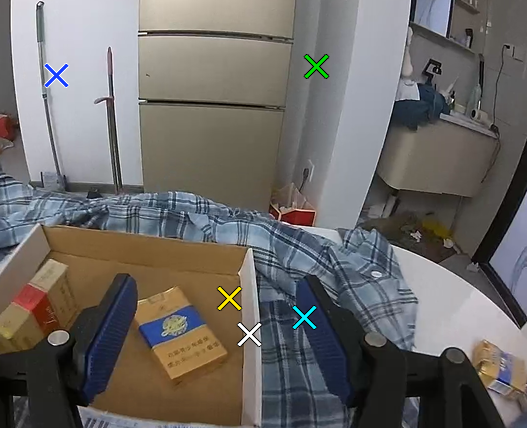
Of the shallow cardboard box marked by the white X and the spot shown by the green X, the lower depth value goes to the shallow cardboard box marked by the white X.
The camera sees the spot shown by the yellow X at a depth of 293 millimeters.
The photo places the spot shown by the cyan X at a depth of 106 millimeters.
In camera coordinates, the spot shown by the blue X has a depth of 1200 millimeters.
